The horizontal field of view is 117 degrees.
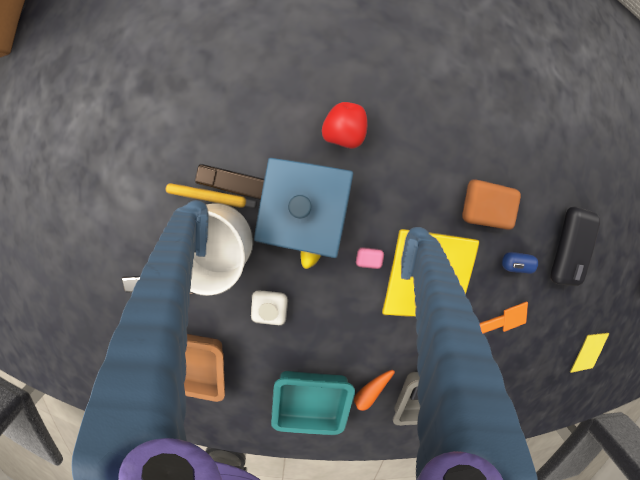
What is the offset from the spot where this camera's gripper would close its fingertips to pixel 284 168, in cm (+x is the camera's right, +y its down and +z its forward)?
(-3.1, -8.5, 7.5)

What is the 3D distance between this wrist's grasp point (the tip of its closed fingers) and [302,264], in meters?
0.112

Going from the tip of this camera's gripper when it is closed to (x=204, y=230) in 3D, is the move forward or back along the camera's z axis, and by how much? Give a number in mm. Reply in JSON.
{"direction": "back", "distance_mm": 48}

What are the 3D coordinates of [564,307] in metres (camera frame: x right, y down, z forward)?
(0.480, 0.133, 0.474)

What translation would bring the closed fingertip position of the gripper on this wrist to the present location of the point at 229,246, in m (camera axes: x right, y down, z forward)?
(-0.110, 0.012, 0.112)

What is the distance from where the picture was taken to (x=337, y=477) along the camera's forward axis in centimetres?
159.4

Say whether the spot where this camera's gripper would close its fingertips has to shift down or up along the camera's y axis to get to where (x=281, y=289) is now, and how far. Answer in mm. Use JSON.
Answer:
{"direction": "down", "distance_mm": 73}

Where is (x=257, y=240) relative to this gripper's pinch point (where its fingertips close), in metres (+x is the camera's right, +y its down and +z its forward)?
(-0.066, 0.004, 0.088)

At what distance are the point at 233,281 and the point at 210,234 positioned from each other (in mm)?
90

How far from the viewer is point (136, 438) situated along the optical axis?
4.6 centimetres

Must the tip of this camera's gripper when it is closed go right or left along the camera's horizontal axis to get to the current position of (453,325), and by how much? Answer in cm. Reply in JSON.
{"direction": "right", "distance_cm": 6.8}

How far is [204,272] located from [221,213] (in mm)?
103

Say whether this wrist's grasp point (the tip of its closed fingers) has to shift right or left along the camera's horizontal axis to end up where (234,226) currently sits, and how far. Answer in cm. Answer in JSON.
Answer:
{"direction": "left", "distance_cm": 8.5}

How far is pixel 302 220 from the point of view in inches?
14.99

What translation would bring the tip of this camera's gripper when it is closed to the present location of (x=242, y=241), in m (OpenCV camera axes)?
(-0.077, 0.005, 0.052)

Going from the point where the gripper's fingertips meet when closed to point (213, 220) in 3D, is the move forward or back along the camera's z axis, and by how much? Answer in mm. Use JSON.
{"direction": "forward", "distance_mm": 102}

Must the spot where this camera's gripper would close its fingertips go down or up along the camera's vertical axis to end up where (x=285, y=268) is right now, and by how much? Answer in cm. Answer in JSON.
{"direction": "down", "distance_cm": 4.2}

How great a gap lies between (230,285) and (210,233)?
0.302 feet

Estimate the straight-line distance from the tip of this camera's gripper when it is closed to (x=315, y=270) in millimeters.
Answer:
136

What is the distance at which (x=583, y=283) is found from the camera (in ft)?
1.520
